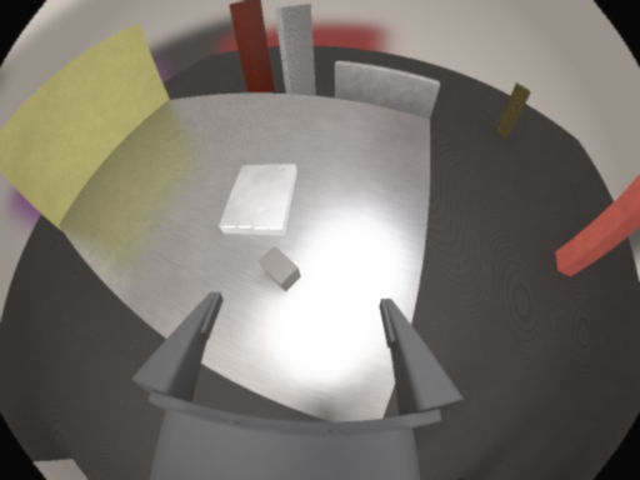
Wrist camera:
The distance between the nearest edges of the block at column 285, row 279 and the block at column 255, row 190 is 36 mm.
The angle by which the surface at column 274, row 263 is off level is 0 deg.
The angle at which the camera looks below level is 61 deg.
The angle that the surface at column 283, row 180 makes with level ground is 0 deg.
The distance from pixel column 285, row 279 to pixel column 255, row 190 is 178 mm.
